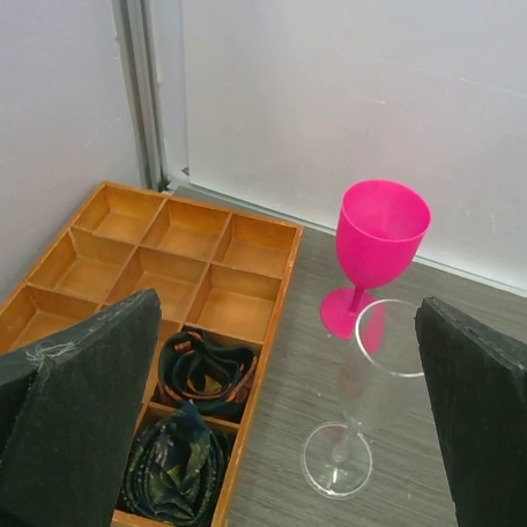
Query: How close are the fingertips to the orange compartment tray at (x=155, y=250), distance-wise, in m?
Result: 0.39
